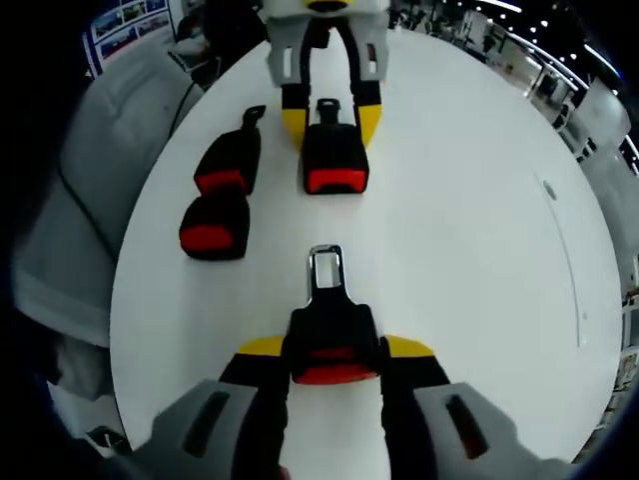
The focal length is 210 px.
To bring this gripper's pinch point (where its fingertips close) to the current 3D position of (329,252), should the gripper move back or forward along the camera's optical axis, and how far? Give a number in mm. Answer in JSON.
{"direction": "forward", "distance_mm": 22}

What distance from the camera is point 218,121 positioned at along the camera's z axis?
224 mm

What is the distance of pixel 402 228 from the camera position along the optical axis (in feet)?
0.52

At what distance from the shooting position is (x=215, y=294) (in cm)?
13.7

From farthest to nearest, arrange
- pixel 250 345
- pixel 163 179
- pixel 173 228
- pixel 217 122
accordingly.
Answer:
pixel 217 122 > pixel 163 179 > pixel 173 228 > pixel 250 345

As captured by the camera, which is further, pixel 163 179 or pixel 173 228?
pixel 163 179

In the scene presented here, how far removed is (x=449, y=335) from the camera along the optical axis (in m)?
0.12

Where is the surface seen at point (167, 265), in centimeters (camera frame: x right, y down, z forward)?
(-13.8, 1.7, 14.5)

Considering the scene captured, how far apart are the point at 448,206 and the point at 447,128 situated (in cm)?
14.2

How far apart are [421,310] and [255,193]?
0.529ft

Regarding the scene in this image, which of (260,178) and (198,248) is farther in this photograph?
(260,178)

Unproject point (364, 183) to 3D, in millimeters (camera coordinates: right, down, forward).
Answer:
(30, -48, 156)

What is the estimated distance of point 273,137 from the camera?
0.659 ft

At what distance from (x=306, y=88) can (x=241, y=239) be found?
0.411 feet

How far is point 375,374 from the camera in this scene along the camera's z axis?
0.316ft

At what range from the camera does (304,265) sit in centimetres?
14.6

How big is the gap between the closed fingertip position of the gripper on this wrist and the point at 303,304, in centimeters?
3.2

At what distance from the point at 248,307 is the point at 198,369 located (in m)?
0.07

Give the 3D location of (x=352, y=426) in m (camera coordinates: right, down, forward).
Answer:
(0.018, 0.119, 0.101)

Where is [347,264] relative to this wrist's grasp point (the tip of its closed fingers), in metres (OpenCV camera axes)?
(0.011, -0.049, 0.021)

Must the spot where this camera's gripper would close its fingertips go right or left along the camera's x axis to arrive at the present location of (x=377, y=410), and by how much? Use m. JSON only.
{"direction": "right", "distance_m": 0.030}

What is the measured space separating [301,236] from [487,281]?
0.524ft

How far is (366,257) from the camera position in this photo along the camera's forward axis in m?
0.15

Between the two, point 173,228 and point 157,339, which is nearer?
point 157,339

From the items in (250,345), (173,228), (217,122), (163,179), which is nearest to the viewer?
(250,345)

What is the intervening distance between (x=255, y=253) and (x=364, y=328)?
9.3 cm

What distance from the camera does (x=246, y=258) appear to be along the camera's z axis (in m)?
0.15
